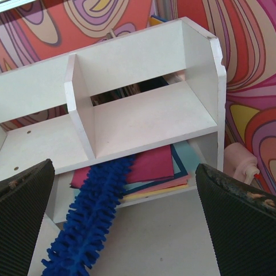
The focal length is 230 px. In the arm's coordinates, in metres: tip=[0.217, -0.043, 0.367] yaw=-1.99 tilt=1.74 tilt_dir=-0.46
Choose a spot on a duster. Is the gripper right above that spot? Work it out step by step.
Duster: pixel (93, 212)
Where the gripper would land: (155, 247)
Gap right in the picture ≈ -0.105 m
Gap up in the picture ≈ 0.101 m
Picture right, in the arm's axes = (cos(yaw), sin(yaw)) = (cos(-1.99), sin(-1.99)) = (-0.407, -0.913)
Picture up, in the arm's axes = (-sin(yaw), cos(yaw)) = (0.913, -0.407)
Move = gap right · picture right + gap up · picture up = -0.105 · (-0.407, -0.913) + 0.101 · (0.913, -0.407) = (0.135, 0.055) m
New position = tip + move = (0.217, -0.043) + (0.135, 0.055) = (0.352, 0.012) m
Length of the move = √(0.135² + 0.055²) = 0.146 m
Lined up (within 0.02 m)? 0.146 ≥ 0.02, so no
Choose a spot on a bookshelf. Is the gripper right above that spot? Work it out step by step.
Bookshelf: pixel (145, 114)
Where the gripper would land: (155, 247)
Gap right in the picture ≈ 0.005 m (measured in the arm's xy plane; from this camera angle, the point appears left of the landing spot)
Gap up in the picture ≈ 0.218 m
Picture right, in the arm's axes = (cos(yaw), sin(yaw)) = (cos(-1.99), sin(-1.99)) = (-0.407, -0.913)
Picture up, in the arm's axes = (-sin(yaw), cos(yaw)) = (0.913, -0.407)
Move = gap right · picture right + gap up · picture up = 0.005 · (-0.407, -0.913) + 0.218 · (0.913, -0.407) = (0.197, -0.093) m
New position = tip + move = (0.217, -0.043) + (0.197, -0.093) = (0.414, -0.136) m
Length of the move = √(0.197² + (-0.093)²) = 0.218 m
Lined up (within 0.02 m)? 0.218 ≥ 0.02, so no
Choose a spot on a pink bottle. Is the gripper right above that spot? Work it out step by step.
Pink bottle: pixel (239, 160)
Where the gripper would land: (155, 247)
Gap right in the picture ≈ 0.178 m
Gap up in the picture ≈ 0.250 m
Picture right, in the arm's axes = (cos(yaw), sin(yaw)) = (cos(-1.99), sin(-1.99)) = (-0.407, -0.913)
Picture up, in the arm's axes = (-sin(yaw), cos(yaw)) = (0.913, -0.407)
Move = gap right · picture right + gap up · picture up = 0.178 · (-0.407, -0.913) + 0.250 · (0.913, -0.407) = (0.156, -0.264) m
New position = tip + move = (0.217, -0.043) + (0.156, -0.264) = (0.373, -0.307) m
Length of the move = √(0.156² + (-0.264)²) = 0.307 m
Lined up (within 0.02 m)? 0.307 ≥ 0.02, so no
